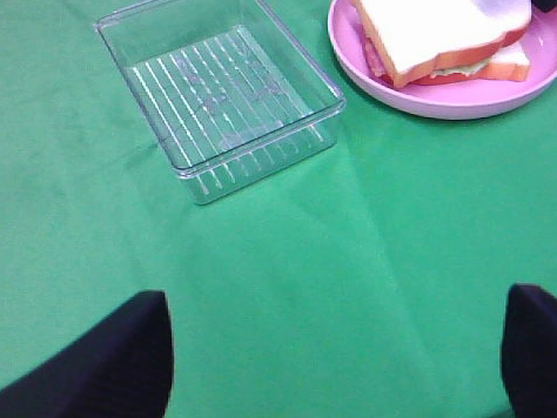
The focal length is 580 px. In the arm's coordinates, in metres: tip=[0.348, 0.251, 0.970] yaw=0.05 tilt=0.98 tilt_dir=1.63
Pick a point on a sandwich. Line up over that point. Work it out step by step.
Sandwich: at (431, 8)
Spot straight below the gripper: below the image
Error right in the image ≈ 0.082 m
Error up in the image ≈ 0.351 m
Image right, in the arm's axes = (cos(yaw), sin(yaw)) = (cos(0.05), sin(0.05)) = (0.999, 0.050)
Image up, in the arm's axes = (-sin(yaw), cos(yaw)) = (-0.050, 0.999)
Move = error right * image right + error up * image up = 0.082 * (0.999, 0.050) + 0.351 * (-0.050, 0.999) = (0.064, 0.355) m
New position = tip + move = (0.348, 0.251) + (0.064, 0.355) = (0.412, 0.606) m
Distance to move = sqrt(0.064^2 + 0.355^2) = 0.361 m
Lined up to begin with (within 0.02 m)? 0.361 >= 0.02, so no
